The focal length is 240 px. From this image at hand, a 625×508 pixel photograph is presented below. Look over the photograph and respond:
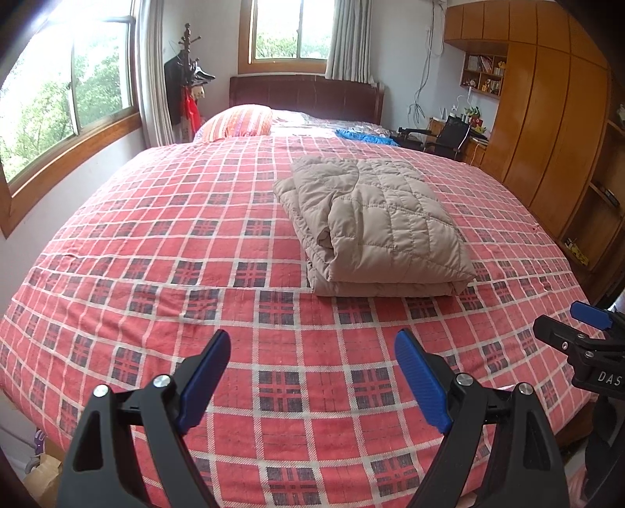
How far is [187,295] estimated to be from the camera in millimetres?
254

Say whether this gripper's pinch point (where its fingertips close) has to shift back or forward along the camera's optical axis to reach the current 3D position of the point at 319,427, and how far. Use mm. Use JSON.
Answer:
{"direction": "forward", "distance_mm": 38}

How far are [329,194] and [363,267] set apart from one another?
9.8cm

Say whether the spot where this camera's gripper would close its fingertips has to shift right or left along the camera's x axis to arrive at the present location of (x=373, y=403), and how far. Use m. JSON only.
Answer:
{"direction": "right", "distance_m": 0.055}

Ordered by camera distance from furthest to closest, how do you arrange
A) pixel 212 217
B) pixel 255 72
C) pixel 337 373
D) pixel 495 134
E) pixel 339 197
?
1. pixel 255 72
2. pixel 495 134
3. pixel 212 217
4. pixel 339 197
5. pixel 337 373

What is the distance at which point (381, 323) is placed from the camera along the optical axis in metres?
0.241

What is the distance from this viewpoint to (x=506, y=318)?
24.0cm

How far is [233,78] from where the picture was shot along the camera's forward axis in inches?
78.91

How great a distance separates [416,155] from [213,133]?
4.122 feet

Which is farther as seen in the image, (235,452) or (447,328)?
(447,328)

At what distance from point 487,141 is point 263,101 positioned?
243.2cm

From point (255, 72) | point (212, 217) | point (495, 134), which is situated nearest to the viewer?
point (212, 217)

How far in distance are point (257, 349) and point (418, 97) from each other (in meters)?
3.171

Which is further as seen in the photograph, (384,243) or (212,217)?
(212,217)

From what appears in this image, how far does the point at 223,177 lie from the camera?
1.582 ft

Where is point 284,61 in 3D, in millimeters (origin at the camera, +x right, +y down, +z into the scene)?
(-318, -2281, 1952)

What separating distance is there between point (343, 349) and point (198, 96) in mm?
2648

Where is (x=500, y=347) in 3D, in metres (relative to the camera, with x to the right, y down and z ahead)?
(0.229, 0.101, 0.211)

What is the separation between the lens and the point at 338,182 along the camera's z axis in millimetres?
292

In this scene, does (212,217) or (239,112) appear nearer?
(212,217)

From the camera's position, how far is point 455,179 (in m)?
0.577

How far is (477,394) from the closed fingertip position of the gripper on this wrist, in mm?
92

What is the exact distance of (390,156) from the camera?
2.212 ft

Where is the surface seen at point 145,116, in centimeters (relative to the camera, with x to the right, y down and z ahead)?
(-136.5, -120.8, 130.3)

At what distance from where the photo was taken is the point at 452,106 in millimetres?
2137

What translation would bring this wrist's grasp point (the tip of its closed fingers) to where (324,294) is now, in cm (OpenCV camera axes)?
(1.3, -0.3, 12.2)

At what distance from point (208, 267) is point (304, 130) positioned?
2015 mm
